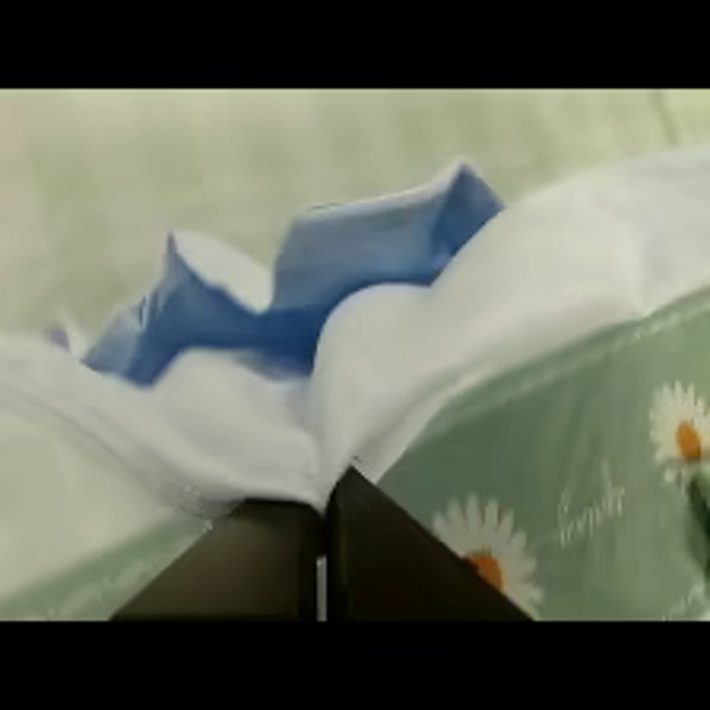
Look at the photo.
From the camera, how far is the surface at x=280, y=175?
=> 55.5 cm.
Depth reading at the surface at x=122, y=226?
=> 48.8 cm.
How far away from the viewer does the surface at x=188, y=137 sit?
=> 52.3 cm.
